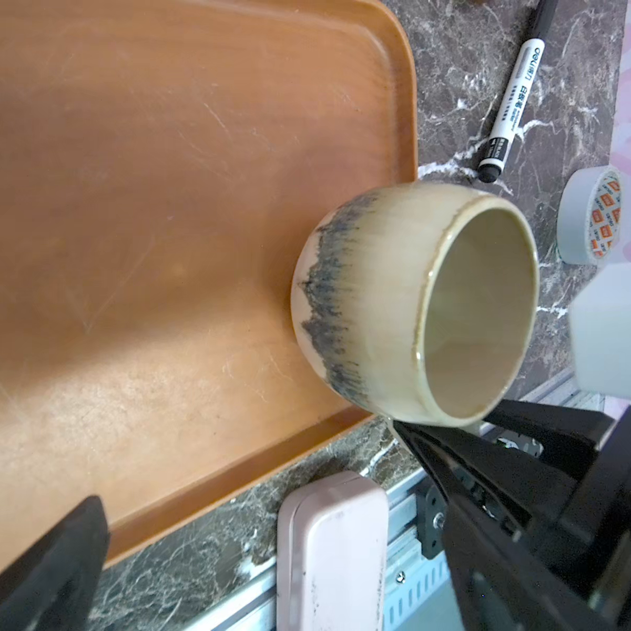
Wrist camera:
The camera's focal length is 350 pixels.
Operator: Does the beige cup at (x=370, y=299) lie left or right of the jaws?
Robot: right
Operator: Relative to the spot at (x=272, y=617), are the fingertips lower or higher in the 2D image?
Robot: higher
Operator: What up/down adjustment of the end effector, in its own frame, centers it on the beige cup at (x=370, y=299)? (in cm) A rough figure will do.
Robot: up 3 centimetres
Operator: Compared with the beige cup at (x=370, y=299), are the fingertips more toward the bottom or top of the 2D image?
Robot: bottom
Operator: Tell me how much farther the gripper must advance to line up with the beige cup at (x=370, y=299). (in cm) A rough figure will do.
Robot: 6 centimetres
